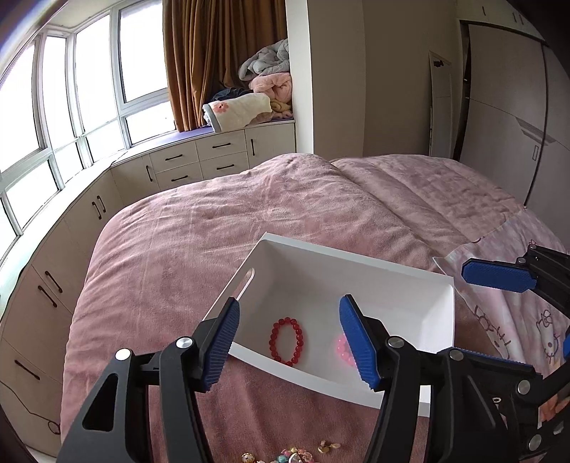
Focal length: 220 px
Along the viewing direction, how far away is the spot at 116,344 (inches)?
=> 10.8
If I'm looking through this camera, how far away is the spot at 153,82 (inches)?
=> 50.8
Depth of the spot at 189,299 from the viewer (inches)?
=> 14.2
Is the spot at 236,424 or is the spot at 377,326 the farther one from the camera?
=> spot at 236,424
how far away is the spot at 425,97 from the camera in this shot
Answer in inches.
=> 49.8
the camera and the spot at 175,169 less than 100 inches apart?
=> Yep
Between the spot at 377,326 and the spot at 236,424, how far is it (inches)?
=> 10.1
